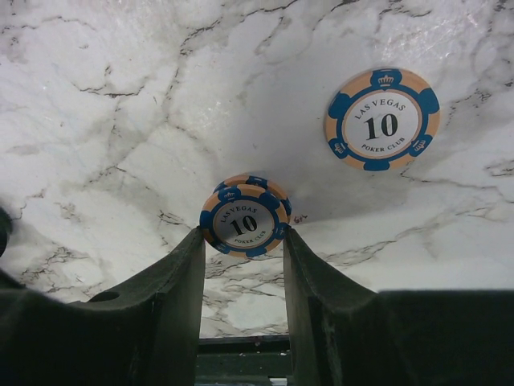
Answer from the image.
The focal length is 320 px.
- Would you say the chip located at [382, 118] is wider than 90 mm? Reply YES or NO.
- NO
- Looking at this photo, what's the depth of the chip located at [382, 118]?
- 0.117 m
